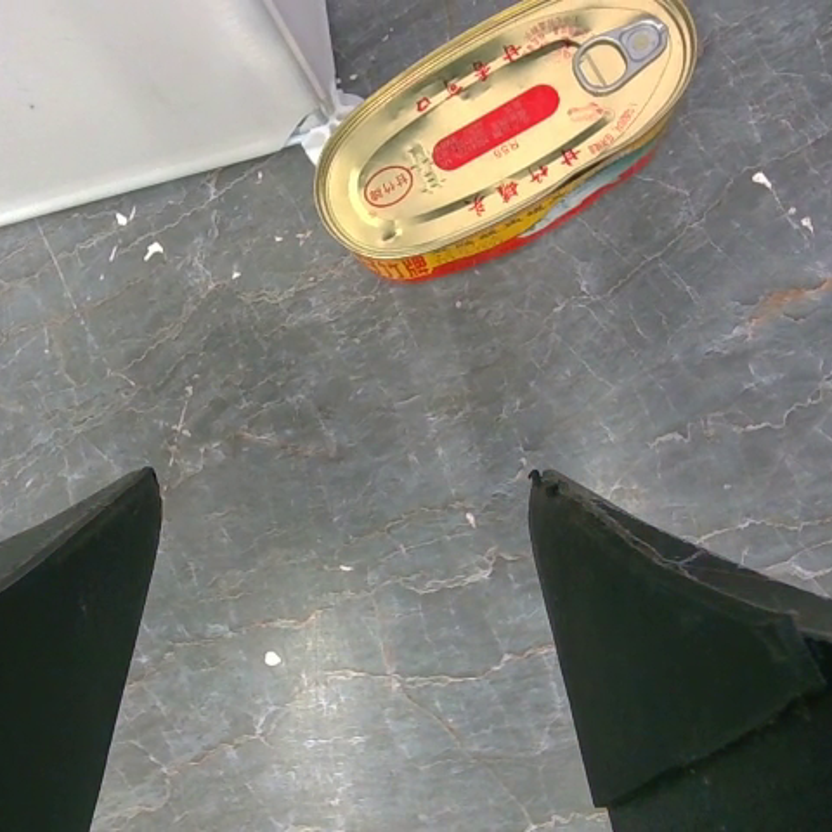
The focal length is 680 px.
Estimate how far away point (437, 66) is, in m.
0.258
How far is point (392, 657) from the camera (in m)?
0.295
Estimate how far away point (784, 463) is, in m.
0.260
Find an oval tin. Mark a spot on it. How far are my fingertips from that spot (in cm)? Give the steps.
Where the fingertips would meet: at (341, 494), depth: about 14.9 cm
Oval tin: at (536, 111), depth: about 25.0 cm
Ahead = object depth - fingertip depth = 25.0 - 14.9 = 10.1 cm
Right of the fingertips: about 7.1 cm
Down from the fingertips: about -13.1 cm
Distance = sqrt(ahead^2 + right^2 + down^2) = sqrt(10.1^2 + 7.1^2 + (-13.1)^2) = 18.0 cm
